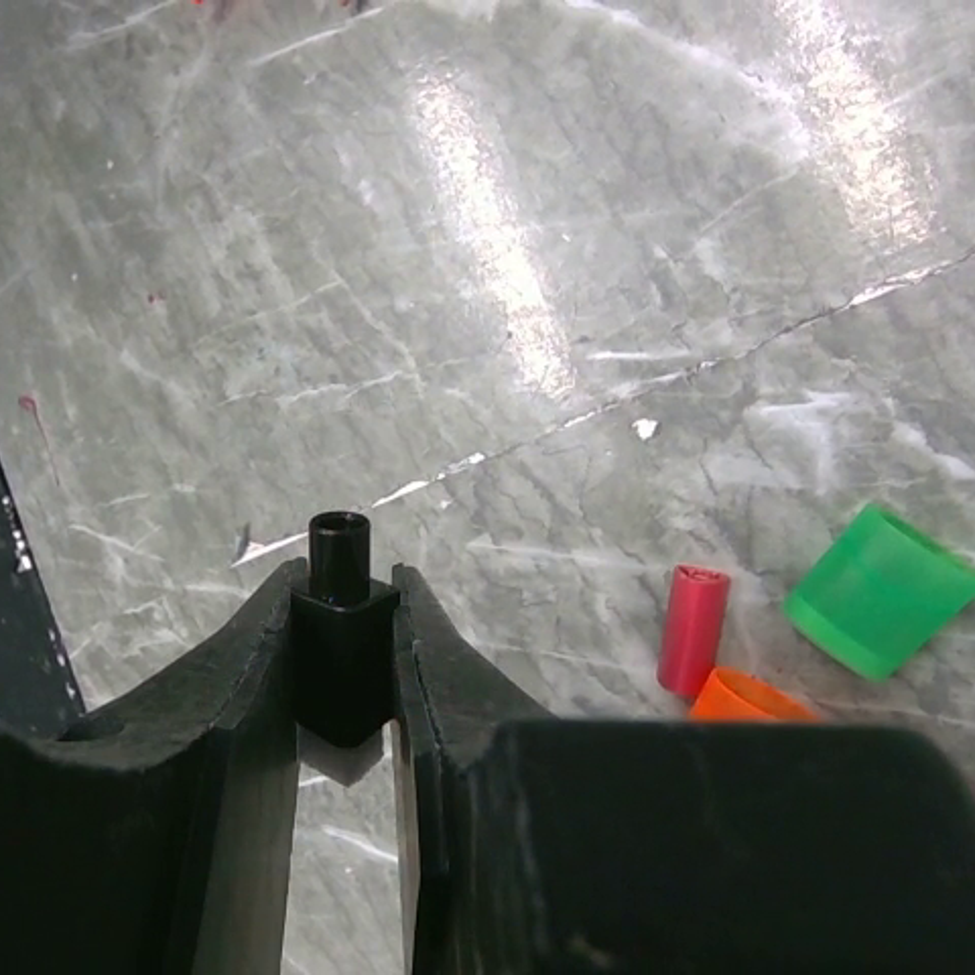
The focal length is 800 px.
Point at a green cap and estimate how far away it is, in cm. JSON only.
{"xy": [886, 588], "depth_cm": 16.7}
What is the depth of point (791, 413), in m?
0.184
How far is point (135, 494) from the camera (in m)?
0.301
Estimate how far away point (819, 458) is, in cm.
18.3
